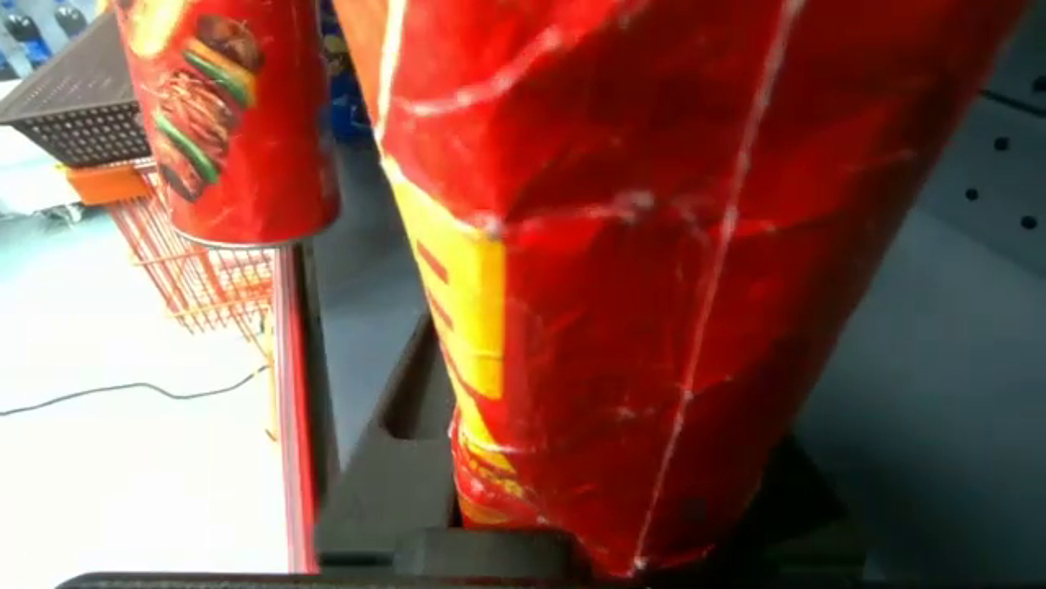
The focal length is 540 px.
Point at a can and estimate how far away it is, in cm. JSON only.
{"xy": [223, 54], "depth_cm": 16.6}
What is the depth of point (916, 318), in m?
0.224
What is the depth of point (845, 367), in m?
0.208
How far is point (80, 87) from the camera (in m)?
0.661
